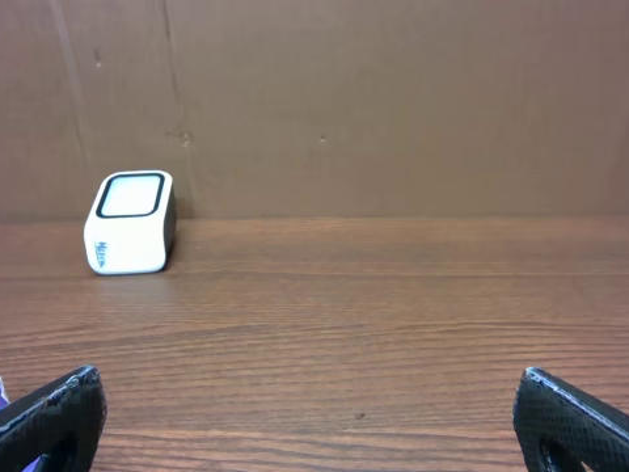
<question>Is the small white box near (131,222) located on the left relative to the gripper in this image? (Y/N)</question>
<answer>Y</answer>
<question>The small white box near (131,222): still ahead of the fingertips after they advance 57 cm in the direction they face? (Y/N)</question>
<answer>N</answer>
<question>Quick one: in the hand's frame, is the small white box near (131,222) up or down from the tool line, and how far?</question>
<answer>11.7 cm down</answer>
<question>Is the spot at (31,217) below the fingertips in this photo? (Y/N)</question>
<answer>N</answer>
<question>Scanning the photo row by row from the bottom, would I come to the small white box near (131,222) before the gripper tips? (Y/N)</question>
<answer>N</answer>
